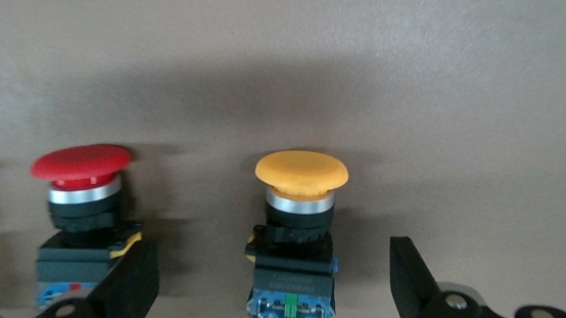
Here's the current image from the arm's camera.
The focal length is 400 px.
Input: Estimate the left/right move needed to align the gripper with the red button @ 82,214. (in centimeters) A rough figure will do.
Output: 8 centimeters left.
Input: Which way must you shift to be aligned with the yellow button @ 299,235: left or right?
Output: Right.
